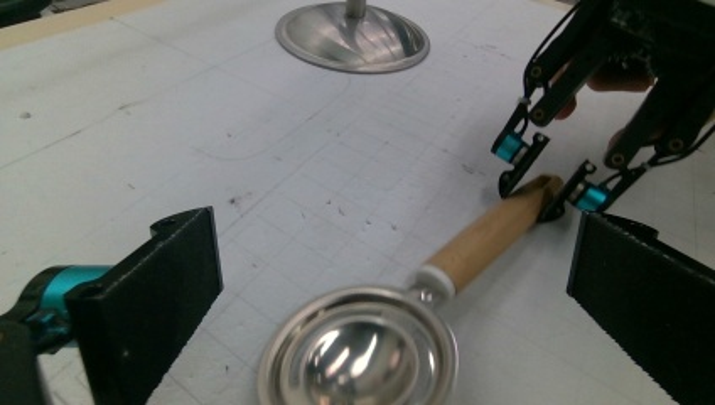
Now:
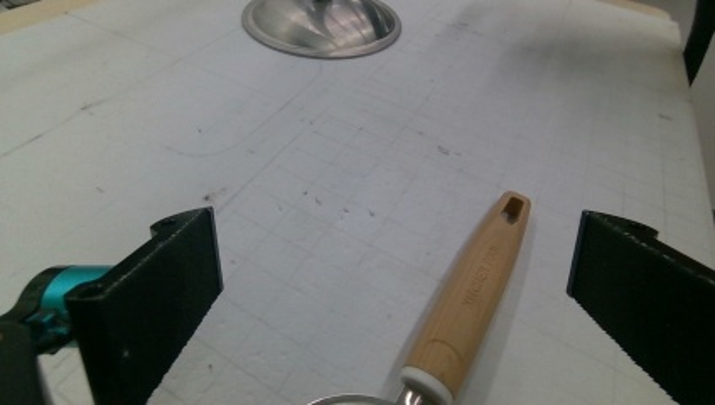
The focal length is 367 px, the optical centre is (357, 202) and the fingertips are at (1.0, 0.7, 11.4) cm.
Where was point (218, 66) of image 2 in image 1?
[250, 75]
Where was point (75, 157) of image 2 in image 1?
[110, 154]
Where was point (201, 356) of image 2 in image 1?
[218, 357]
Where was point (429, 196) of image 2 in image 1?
[451, 213]
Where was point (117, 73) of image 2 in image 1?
[154, 76]
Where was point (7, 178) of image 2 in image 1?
[47, 170]
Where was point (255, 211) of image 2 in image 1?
[279, 217]
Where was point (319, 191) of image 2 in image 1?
[343, 202]
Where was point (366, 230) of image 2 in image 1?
[388, 243]
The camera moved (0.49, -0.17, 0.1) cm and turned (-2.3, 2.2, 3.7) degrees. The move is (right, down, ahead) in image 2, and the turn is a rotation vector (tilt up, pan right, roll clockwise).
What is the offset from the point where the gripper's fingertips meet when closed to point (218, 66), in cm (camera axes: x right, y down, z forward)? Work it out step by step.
In image 1: (250, 75)
Lens distortion: small
Without the rotation = (250, 75) rotated by (2.3, -2.2, -3.7) degrees = (224, 64)
Disparity in x = 224 − 218 = 6 px, too small to triangulate
Depth by eye ≈ 28.0 cm
Right of the camera ≈ -10.7 cm
Down from the camera ≈ -10.5 cm
Offset = (right, down, depth) − fingertips = (-10.7, -10.5, 28.0) − (1.0, 0.7, 11.4) = (-11.7, -11.2, 16.6) cm
Between the fingers? no
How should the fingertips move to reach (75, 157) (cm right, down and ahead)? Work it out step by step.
In image 1: (110, 154)
Lens distortion: small
Without the rotation = (110, 154) rotated by (2.3, -2.2, -3.7) degrees = (84, 154)
Disparity in x = 84 − 75 = 9 px, too small to triangulate
Depth by eye ≈ 20.5 cm
Right of the camera ≈ -16.0 cm
Down from the camera ≈ -2.5 cm
Offset = (right, down, depth) − fingertips = (-16.0, -2.5, 20.5) − (1.0, 0.7, 11.4) = (-17.0, -3.2, 9.1) cm
Between the fingers? no
